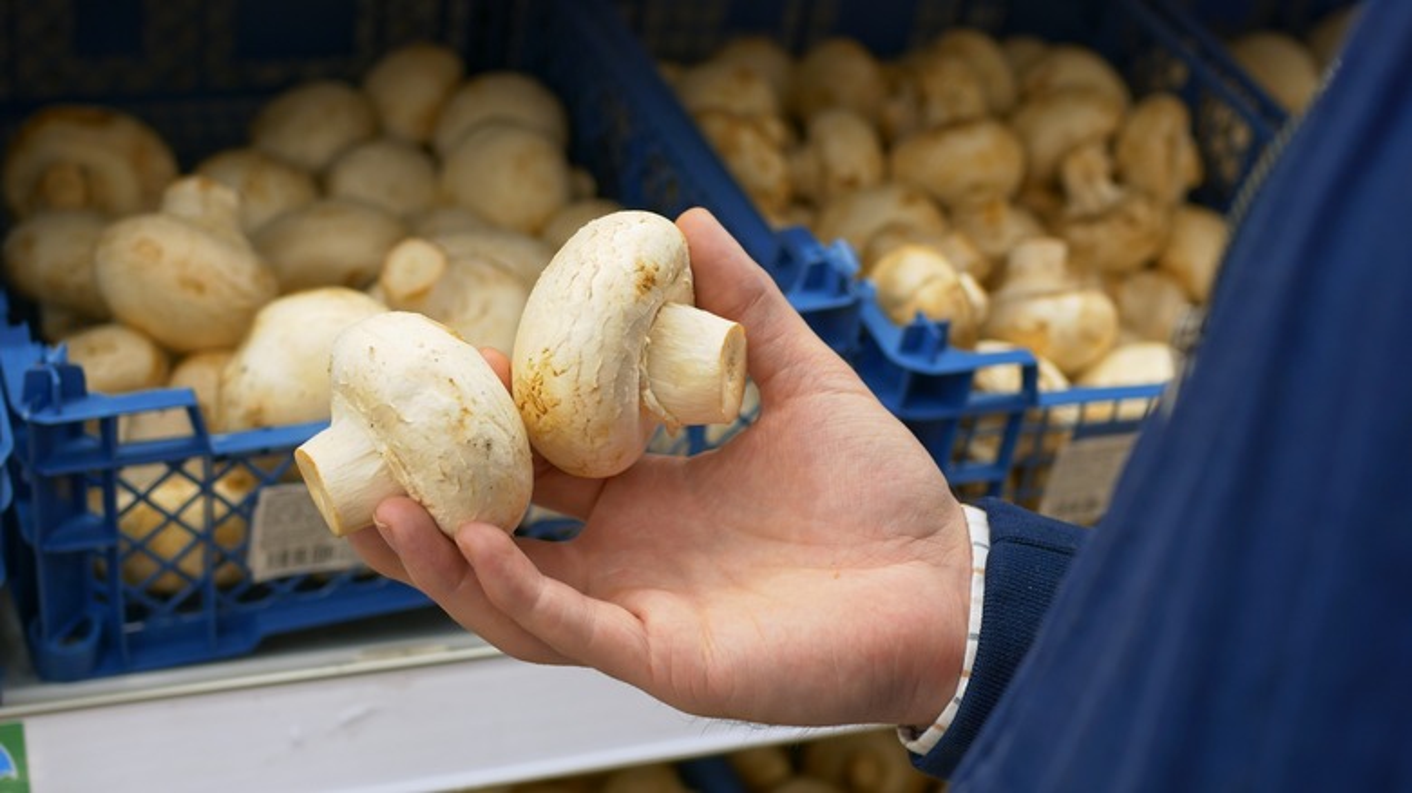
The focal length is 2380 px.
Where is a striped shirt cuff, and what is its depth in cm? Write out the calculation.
Position in the image: (973, 636)
Opposite edges: (924, 754), (983, 511)
Span in the image = √((983 - 924)² + (754 - 511)²) = 250 px
Real span ≈ 7.4 cm
Depth = focal length · real span / span in the image = 2380 · 7.4 / 250 = 70.4 cm
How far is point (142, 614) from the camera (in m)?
0.830
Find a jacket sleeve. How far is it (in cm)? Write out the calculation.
Position in the image: (1007, 614)
Opposite edges: (942, 777), (1043, 516)
Span in the image = √((1043 - 942)² + (777 - 516)²) = 280 px
Real span ≈ 8.2 cm
Depth = focal length · real span / span in the image = 2380 · 8.2 / 280 = 69.7 cm
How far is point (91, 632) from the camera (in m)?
0.784
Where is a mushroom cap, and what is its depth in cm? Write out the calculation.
Position in the image: (598, 341)
Opposite edges: (562, 468), (634, 210)
Span in the image = √((634 - 562)² + (468 - 210)²) = 268 px
Real span ≈ 7.7 cm
Depth = focal length · real span / span in the image = 2380 · 7.7 / 268 = 68.4 cm
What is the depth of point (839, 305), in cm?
85.1
